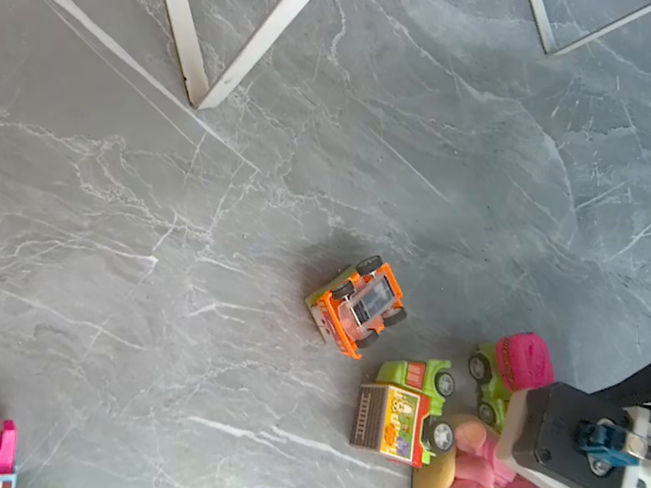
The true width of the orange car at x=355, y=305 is 4.6cm.
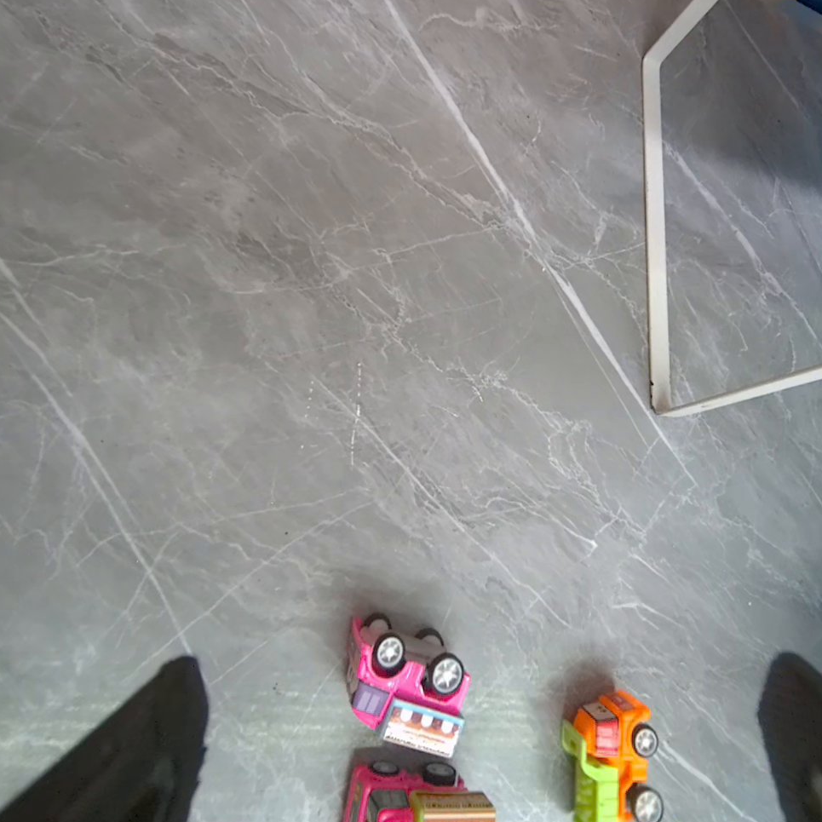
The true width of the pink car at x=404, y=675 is 4.5cm.
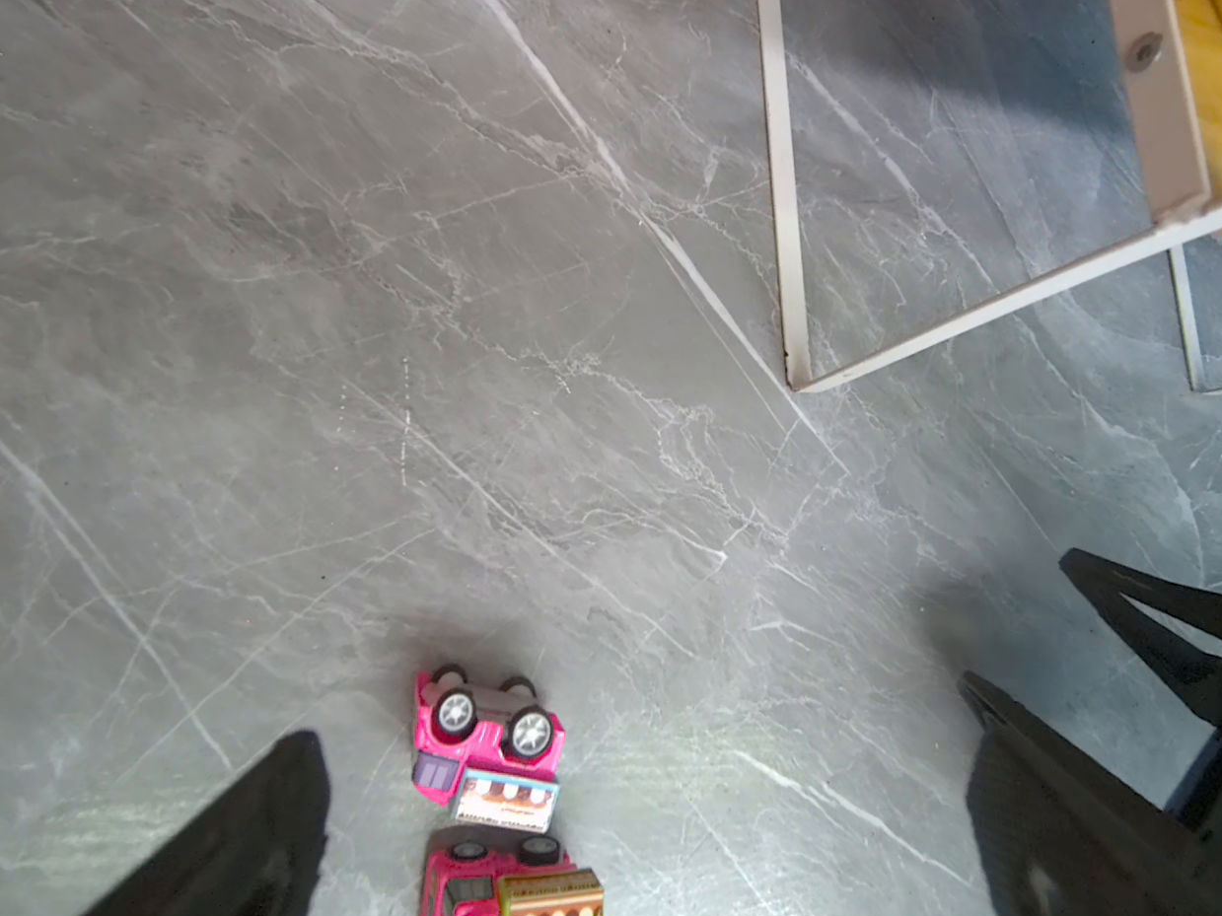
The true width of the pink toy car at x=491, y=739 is 4.4cm.
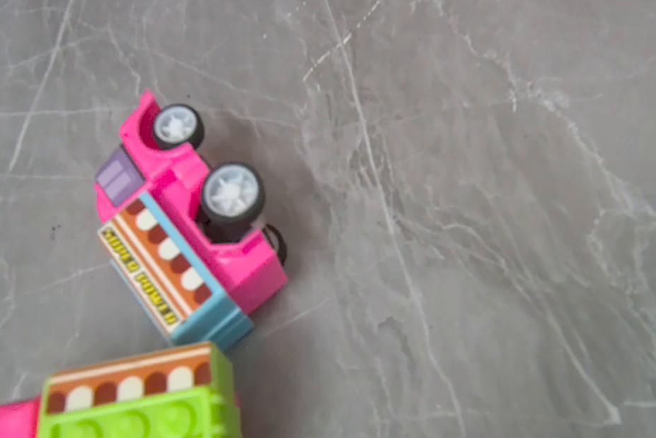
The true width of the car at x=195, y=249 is 3.4cm.
